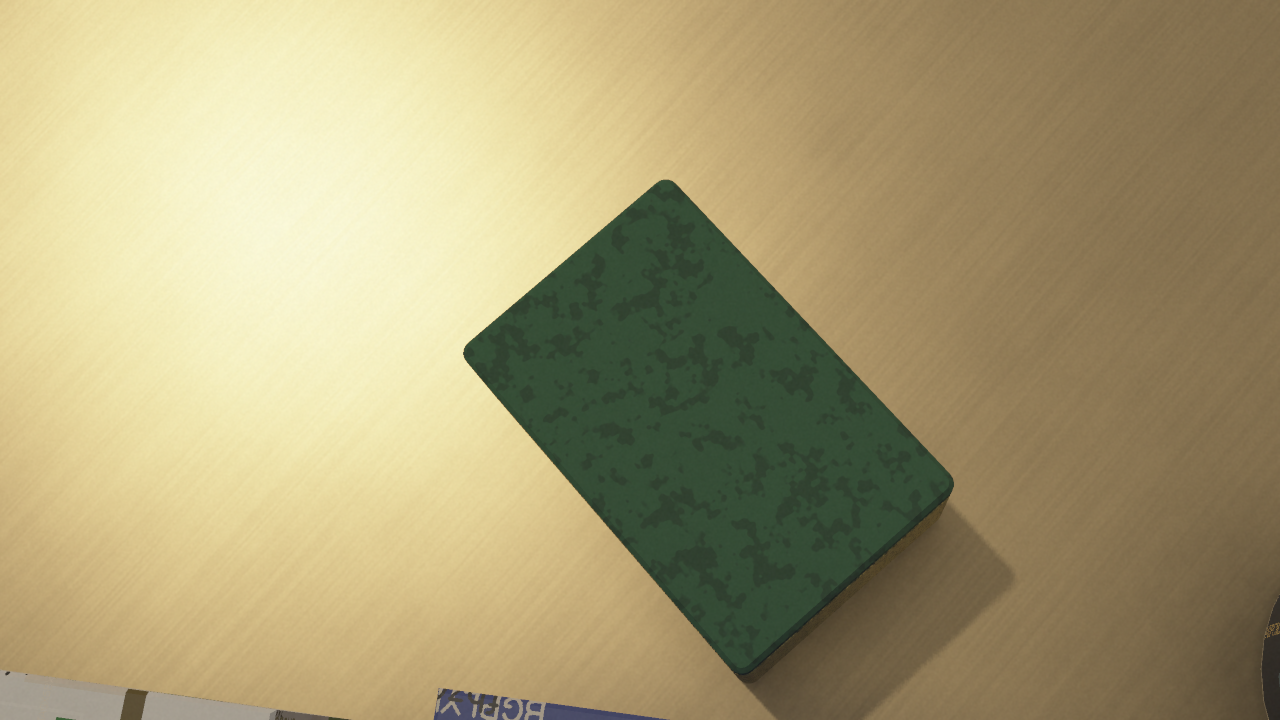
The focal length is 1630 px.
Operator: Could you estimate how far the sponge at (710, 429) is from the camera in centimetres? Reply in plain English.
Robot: Close to 32.7cm.
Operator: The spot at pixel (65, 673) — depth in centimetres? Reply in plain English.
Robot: 36.6cm, roughly.
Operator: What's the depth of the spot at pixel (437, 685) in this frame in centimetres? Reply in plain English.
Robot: The camera is 35.6cm from the spot at pixel (437, 685).
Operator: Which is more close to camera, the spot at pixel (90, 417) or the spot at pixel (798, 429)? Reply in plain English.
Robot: The spot at pixel (798, 429) is closer.
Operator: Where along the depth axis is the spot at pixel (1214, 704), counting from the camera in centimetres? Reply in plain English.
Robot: Depth: 33.8cm.
